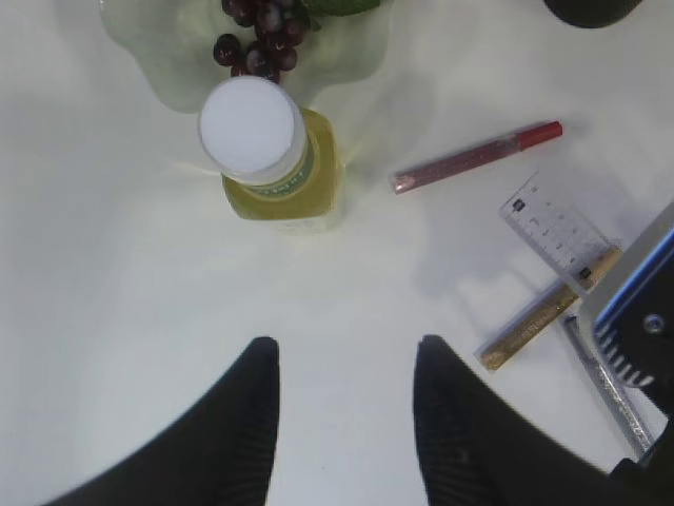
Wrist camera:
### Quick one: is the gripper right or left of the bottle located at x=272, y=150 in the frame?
right

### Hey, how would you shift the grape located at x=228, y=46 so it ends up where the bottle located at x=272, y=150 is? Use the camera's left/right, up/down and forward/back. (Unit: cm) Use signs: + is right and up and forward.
[+5.5, -10.5, -18.1]

